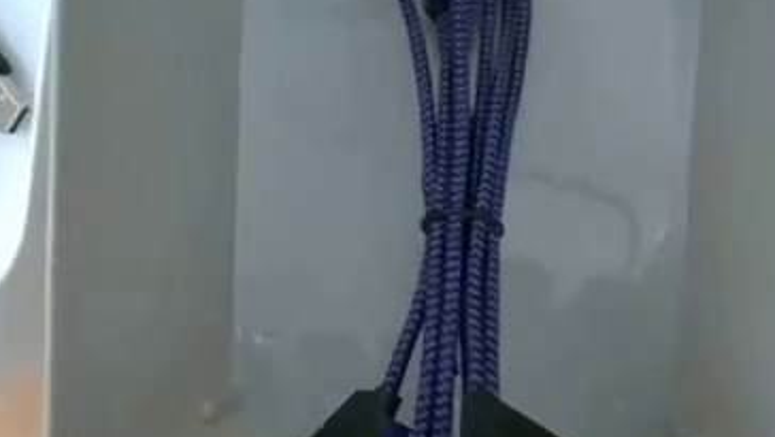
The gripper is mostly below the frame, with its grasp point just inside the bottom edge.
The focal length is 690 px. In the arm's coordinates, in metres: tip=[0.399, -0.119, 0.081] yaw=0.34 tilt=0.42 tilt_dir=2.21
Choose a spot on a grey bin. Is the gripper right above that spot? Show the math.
Grey bin: pixel (137, 237)
Where the gripper would land: (441, 388)
Gap right in the image: about -0.064 m
Gap up in the image: about 0.036 m
Image right, in the arm's axes = (cos(yaw), sin(yaw)) = (cos(0.34), sin(0.34)) = (0.943, 0.333)
Image up, in the arm's axes = (-sin(yaw), cos(yaw)) = (-0.333, 0.943)
Move = gap right * image right + gap up * image up = -0.064 * (0.943, 0.333) + 0.036 * (-0.333, 0.943) = (-0.072, 0.013) m
Target = tip + move = (0.399, -0.119) + (-0.072, 0.013) = (0.327, -0.106) m
Length of the move = sqrt((-0.072)^2 + 0.013^2) = 0.073 m
Lined up (within 0.02 m)? 0.073 >= 0.02, so no
